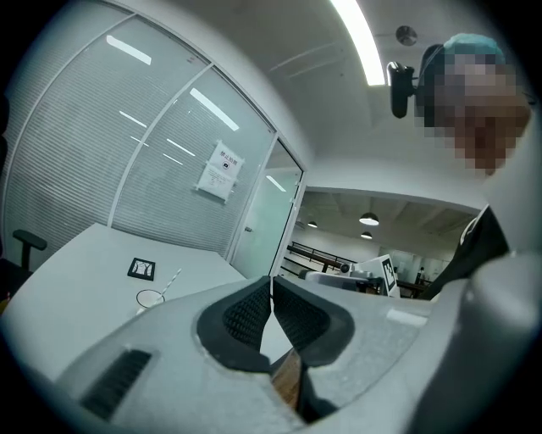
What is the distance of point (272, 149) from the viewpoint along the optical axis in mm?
1511

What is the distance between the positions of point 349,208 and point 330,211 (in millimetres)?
910

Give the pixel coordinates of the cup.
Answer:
(150,298)

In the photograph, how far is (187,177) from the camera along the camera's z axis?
907mm

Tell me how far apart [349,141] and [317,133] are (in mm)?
682

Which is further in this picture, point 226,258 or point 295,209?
point 295,209

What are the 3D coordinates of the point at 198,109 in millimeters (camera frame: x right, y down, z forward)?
(-618, -897, 814)

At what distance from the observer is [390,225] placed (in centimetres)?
381.2

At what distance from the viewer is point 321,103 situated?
182.1 centimetres

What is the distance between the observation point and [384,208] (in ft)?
11.272

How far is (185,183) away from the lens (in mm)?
907

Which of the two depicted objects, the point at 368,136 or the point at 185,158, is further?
the point at 368,136

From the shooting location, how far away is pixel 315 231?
544.7 centimetres

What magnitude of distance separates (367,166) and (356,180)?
0.341 meters

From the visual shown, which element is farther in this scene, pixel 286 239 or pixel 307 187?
pixel 307 187

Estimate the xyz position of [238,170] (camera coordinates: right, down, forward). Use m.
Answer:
(-0.336, -0.453, 1.241)

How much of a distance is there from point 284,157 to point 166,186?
62.30 inches

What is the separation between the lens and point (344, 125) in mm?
1988
